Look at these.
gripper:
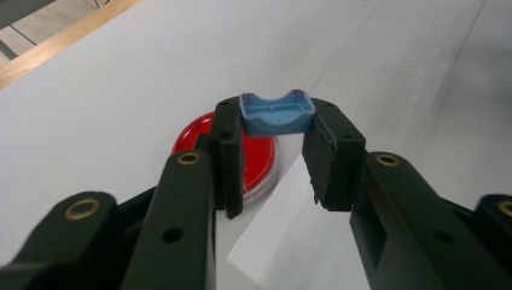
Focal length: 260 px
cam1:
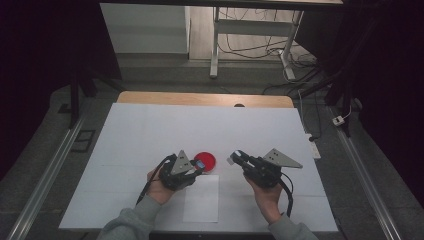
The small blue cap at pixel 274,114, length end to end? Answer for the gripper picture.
2.3 centimeters.
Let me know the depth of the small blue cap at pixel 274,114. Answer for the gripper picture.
8.5 centimeters.
